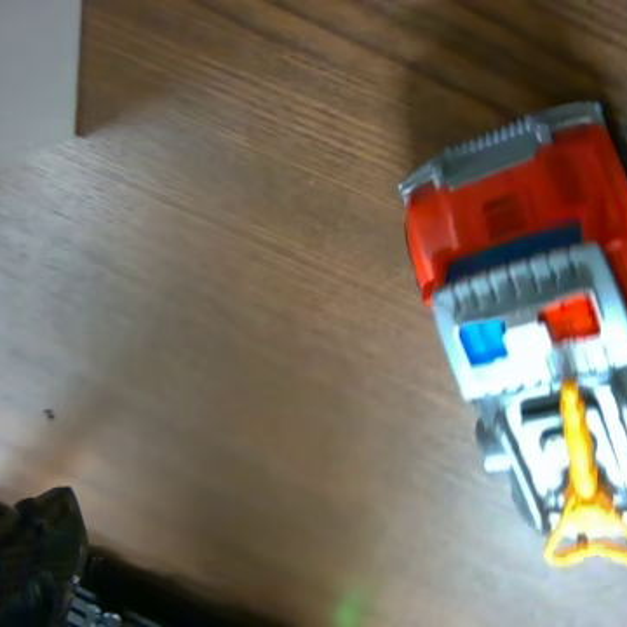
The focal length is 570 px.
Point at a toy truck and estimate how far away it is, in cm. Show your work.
Position in the image: (528, 211)
Edge pixels: (501, 130), (621, 561)
Apparent span = √((621 − 501)² + (561 − 130)²) = 447 px
Real span ≈ 11.2 cm
Depth = focal length × real span / apparent span = 570 × 11.2 / 447 = 14.3 cm
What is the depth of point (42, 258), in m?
0.24
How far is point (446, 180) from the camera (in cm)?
14.6
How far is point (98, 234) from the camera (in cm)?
22.8
